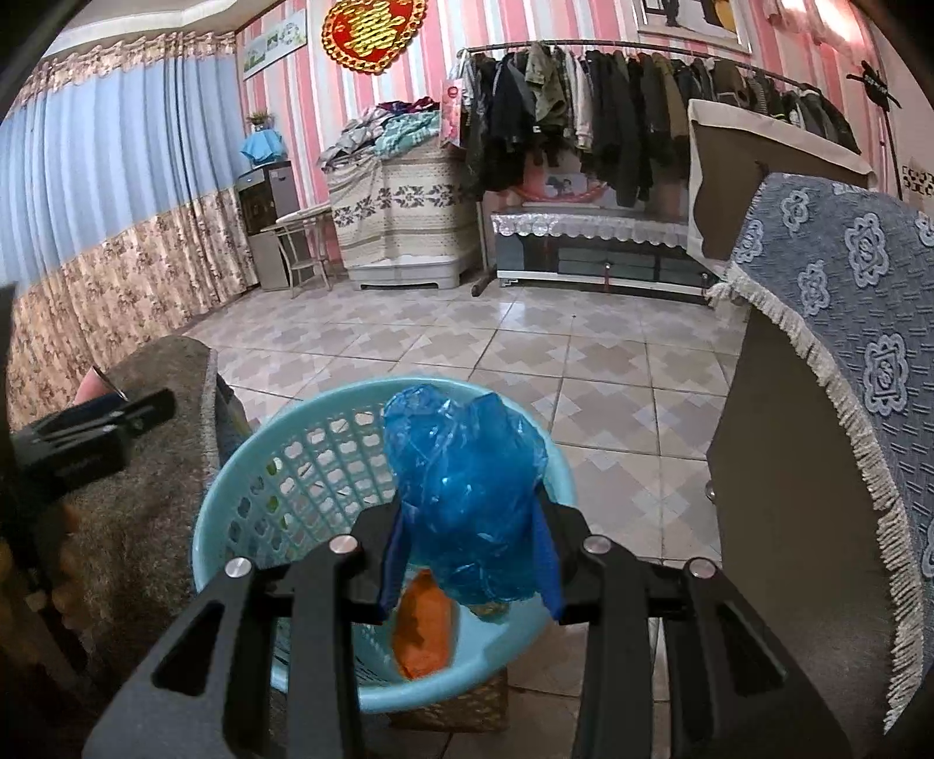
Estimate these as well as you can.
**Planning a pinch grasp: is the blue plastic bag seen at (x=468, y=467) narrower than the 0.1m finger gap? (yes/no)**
Yes

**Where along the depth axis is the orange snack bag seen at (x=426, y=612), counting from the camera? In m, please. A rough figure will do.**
Roughly 0.32m from the viewpoint.

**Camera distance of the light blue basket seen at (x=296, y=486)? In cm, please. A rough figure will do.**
The light blue basket seen at (x=296, y=486) sits about 28cm away.

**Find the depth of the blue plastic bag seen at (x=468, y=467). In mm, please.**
About 102mm.

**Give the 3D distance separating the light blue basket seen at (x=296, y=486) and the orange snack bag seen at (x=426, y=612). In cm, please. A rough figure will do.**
roughly 19cm

